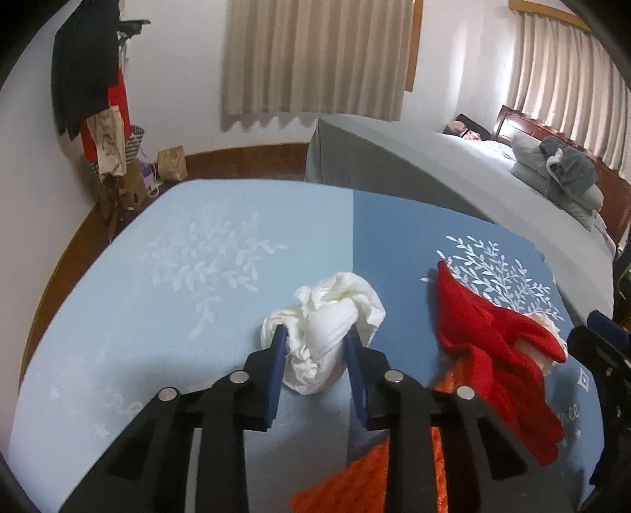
From where this photo was taken, how far away is the crumpled white paper wad @ (331, 311)? Reply in plain English.
It's 11 centimeters away.

Looking at this photo, is the red cloth @ (492, 339) or the blue tree-print tablecloth @ (196, 276) farther from where the picture was taken? Reply in plain English.
The blue tree-print tablecloth is farther.

Depth comparison between pixel (464, 120) and pixel (277, 233): which is farther? Reply in plain English.
Pixel (464, 120), I'd say.

